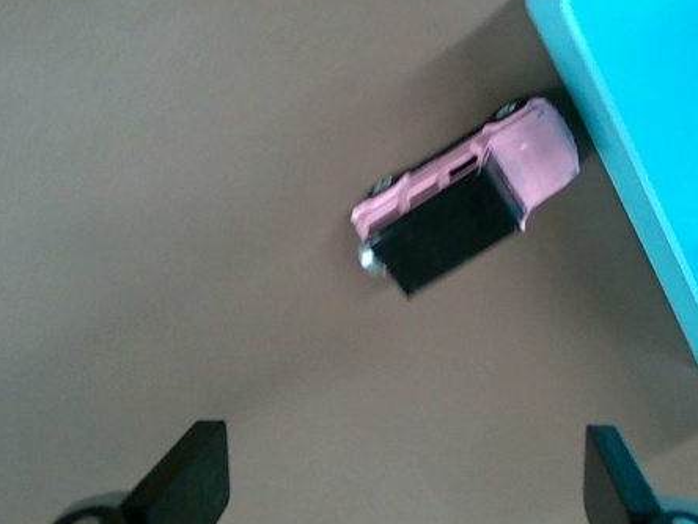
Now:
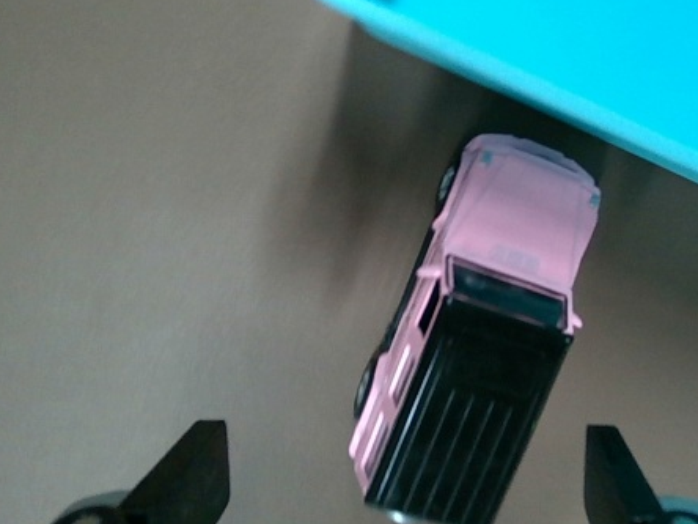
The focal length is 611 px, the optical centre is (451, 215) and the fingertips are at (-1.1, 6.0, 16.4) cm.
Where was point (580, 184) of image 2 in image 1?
[572, 160]
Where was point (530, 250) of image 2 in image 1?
[527, 175]
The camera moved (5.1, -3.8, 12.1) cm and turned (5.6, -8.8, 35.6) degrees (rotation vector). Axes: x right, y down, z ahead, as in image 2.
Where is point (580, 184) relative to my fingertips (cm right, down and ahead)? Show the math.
Same point in image 1: (572, 160)
Lens distortion: small
Corrected for the turn = (572, 160) rotated by (-5.6, 8.8, -35.6) degrees = (627, 125)
Parallax in y = 125 - 184 = -59 px
Pixels from centre = 125 - 215 = -90 px
Depth = (focal length · move down - pixels from centre · move ahead) / parallax = (611 · (-3.8) - (-90) · 12.1) / (-59) = (-2321.8 - (-1089)) / (-59) = -1232.8 / (-59) = 20.9 cm
Right of the camera = (x - centre x) · depth / focal length = (580 - 451) · 20.9 / 611 = 4.4 cm
Down from the camera = (y - centre y) · depth / focal length = (184 - 215) · 20.9 / 611 = -1.1 cm
Offset = (right, down, depth) - fingertips = (4.4, -1.1, 20.9) - (-1.1, 6.0, 16.4) = (5.5, -7.1, 4.5) cm
Is that point where the fingertips would close? no
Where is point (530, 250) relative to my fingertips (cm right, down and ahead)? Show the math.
Same point in image 1: (527, 175)
Lens distortion: small
Corrected for the turn = (527, 175) rotated by (-5.6, 8.8, -35.6) degrees = (598, 165)
Parallax in y = 165 - 250 = -85 px
Pixels from centre = 165 - 215 = -50 px
Depth = (focal length · move down - pixels from centre · move ahead) / parallax = (611 · (-3.8) - (-50) · 12.1) / (-85) = (-2321.8 - (-605)) / (-85) = -1716.8 / (-85) = 20.2 cm
Right of the camera = (x - centre x) · depth / focal length = (530 - 451) · 20.2 / 611 = 2.6 cm
Down from the camera = (y - centre y) · depth / focal length = (250 - 215) · 20.2 / 611 = 1.2 cm
Offset = (right, down, depth) - fingertips = (2.6, 1.2, 20.2) - (-1.1, 6.0, 16.4) = (3.7, -4.8, 3.8) cm
Is that point where the fingertips would close? no
